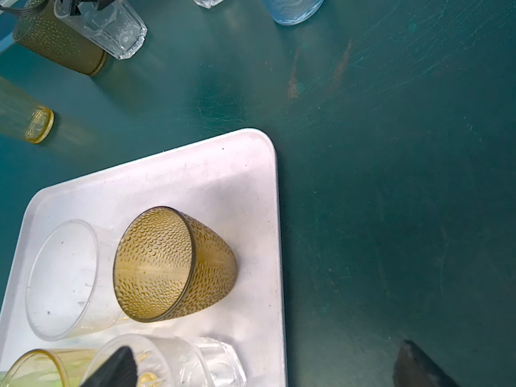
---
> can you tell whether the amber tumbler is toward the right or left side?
left
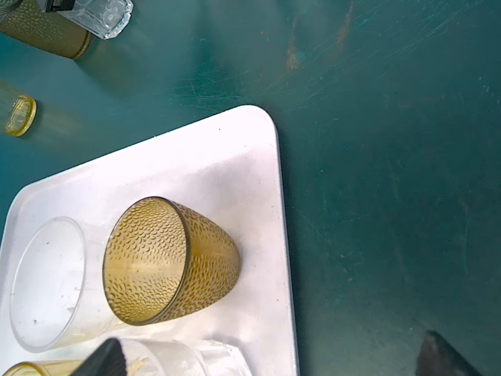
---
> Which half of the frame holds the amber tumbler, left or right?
left
